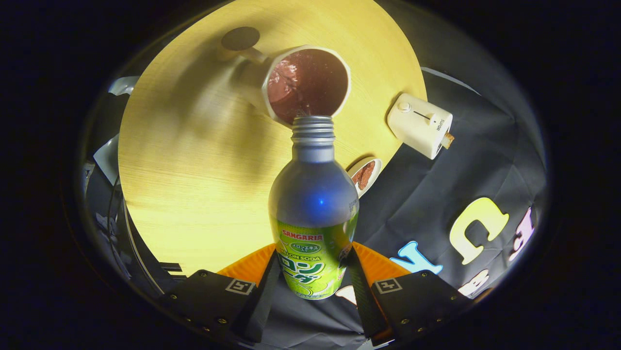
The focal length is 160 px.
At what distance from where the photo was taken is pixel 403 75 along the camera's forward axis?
0.976 feet

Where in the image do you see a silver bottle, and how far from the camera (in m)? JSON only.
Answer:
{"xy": [313, 195], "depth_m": 0.086}

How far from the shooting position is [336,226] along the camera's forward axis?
0.09 m

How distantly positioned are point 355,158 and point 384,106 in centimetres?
18.8

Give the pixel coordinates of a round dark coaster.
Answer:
[239,38]

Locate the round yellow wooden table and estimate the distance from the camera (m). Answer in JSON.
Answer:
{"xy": [194, 184], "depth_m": 0.216}

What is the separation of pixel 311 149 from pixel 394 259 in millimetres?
765

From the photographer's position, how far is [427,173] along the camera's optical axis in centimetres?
56.6

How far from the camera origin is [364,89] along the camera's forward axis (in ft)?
0.91

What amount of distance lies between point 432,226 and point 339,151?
56.1 centimetres

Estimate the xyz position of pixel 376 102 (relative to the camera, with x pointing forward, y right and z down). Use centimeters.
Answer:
(32.3, 15.0, -22.1)

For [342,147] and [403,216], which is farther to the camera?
[403,216]

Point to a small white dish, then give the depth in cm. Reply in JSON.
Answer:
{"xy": [365, 175], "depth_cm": 49.5}

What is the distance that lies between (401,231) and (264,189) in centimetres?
61.4

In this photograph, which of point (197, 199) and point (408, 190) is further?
point (408, 190)

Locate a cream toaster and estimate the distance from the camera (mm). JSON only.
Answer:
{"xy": [419, 126], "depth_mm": 311}

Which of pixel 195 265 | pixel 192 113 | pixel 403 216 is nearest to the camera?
pixel 192 113

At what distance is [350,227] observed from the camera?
0.327ft

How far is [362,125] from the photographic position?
1.160 ft

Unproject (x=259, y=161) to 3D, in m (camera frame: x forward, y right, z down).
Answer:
(0.266, -0.096, -0.041)

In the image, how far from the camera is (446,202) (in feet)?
1.64

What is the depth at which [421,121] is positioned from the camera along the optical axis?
0.30 m

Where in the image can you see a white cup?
[306,83]
